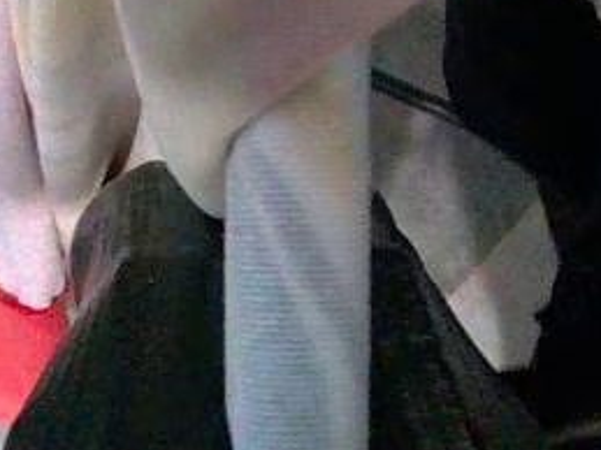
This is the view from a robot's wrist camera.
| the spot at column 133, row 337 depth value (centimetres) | 6.4 |
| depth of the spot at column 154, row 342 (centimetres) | 6.4 |
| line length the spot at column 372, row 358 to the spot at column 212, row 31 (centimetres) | 2.5 |
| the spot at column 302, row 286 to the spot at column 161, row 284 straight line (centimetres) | 1.1 |
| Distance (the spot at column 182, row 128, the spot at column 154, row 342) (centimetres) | 1.6 |
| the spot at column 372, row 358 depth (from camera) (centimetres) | 6.7 |
